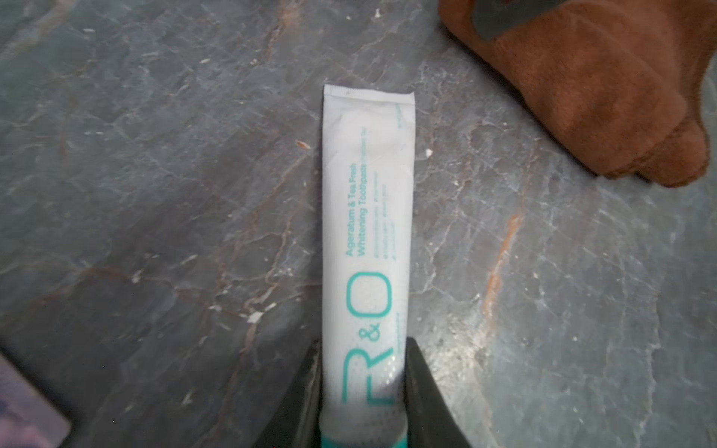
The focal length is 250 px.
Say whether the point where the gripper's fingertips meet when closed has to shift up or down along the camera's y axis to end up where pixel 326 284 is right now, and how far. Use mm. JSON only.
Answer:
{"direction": "up", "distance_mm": 27}

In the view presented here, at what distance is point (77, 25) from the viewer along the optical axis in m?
0.12

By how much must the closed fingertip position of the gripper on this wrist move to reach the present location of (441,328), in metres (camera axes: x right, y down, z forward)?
(0.035, -0.006, 0.013)

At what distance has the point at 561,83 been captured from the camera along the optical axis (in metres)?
0.13

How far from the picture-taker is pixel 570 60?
0.424 feet

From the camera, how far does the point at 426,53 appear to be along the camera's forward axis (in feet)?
0.49

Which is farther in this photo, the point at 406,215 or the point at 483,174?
the point at 483,174

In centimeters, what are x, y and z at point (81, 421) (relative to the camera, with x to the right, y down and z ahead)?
(-9.3, 6.3, 8.3)

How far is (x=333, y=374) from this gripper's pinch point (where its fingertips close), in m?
0.01

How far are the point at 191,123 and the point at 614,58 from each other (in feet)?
0.68

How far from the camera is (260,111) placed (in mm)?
124

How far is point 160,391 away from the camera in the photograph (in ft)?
0.29

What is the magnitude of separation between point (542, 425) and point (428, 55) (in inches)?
7.11

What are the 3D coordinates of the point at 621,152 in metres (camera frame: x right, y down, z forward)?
(0.133, -0.032, 0.127)

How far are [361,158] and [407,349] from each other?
7.8cm

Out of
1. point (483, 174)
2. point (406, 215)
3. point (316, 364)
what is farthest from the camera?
point (483, 174)

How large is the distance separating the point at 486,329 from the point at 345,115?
115 mm

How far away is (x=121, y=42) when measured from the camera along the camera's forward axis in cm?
12.4

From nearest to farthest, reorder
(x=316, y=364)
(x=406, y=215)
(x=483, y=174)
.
(x=316, y=364) → (x=406, y=215) → (x=483, y=174)

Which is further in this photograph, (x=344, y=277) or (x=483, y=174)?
(x=483, y=174)

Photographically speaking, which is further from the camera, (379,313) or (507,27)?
(507,27)

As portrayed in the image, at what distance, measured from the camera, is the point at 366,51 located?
14.4 centimetres

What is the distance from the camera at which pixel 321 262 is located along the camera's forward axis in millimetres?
108

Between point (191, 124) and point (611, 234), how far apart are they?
0.721 feet

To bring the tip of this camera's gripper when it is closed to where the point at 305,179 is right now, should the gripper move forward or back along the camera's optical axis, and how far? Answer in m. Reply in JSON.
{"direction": "forward", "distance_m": 0.022}

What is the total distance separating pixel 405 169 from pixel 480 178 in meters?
0.04

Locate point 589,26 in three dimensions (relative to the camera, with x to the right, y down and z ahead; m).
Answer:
(0.116, -0.092, 0.127)
